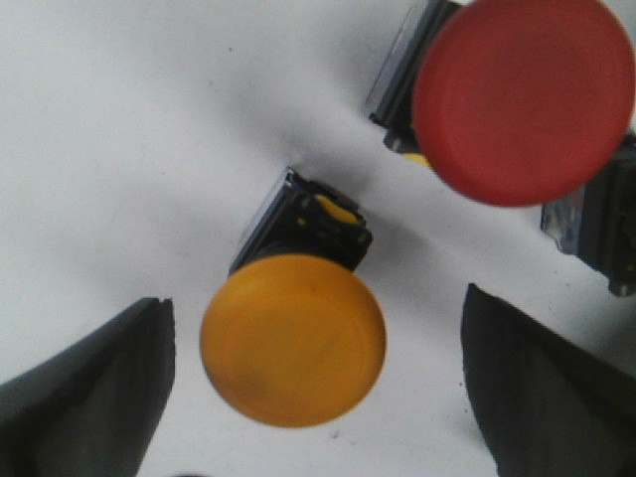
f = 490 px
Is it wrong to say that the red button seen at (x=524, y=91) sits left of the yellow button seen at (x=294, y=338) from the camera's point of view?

Yes

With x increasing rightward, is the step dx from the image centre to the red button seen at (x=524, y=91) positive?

Yes

